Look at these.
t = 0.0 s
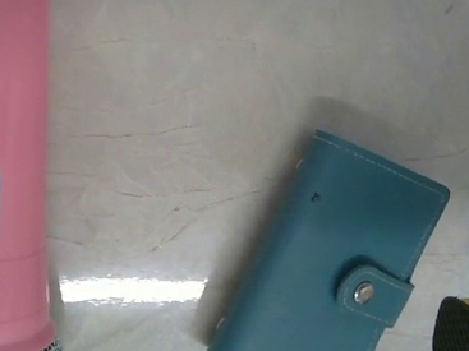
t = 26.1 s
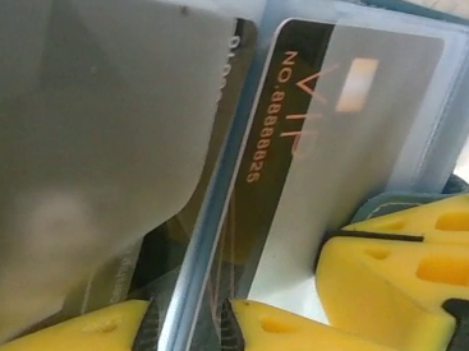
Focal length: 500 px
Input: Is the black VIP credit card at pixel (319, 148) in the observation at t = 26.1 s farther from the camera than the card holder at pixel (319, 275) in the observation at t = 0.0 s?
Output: No
